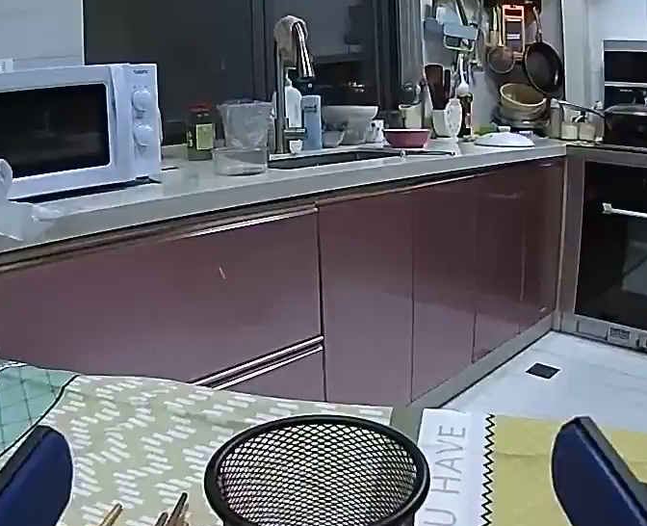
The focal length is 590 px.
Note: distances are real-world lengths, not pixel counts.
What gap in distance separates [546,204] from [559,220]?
5.98 inches

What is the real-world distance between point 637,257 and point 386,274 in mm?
1225

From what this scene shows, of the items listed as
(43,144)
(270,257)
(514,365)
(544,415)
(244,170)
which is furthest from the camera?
(514,365)

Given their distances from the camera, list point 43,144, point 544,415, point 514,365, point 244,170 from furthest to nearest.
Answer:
point 514,365, point 544,415, point 244,170, point 43,144

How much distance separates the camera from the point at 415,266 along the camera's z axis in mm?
1582

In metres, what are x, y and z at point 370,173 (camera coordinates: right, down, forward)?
(0.110, -0.209, 1.377)

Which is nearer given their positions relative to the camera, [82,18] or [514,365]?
[82,18]

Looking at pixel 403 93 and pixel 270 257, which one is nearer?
pixel 270 257

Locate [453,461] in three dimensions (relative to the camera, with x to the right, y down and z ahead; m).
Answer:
(0.087, 0.131, 0.370)

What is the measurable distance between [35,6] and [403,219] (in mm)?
1098

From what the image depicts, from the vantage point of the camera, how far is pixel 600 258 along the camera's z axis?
2201 mm

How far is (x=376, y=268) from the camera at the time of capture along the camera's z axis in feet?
4.805

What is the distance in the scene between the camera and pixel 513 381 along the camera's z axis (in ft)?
6.480

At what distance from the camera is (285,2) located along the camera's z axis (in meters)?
1.966

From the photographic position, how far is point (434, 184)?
159.1cm

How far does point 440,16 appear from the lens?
2.290m

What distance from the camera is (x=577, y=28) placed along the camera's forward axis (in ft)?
8.055

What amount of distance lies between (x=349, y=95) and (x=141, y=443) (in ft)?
6.781

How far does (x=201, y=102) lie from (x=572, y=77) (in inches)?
69.26

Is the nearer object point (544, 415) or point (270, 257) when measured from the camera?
point (270, 257)

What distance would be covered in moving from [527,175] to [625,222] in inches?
19.00

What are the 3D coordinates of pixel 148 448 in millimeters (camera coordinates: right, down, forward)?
(-126, 134, 402)

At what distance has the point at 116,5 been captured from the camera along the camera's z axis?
1489 millimetres
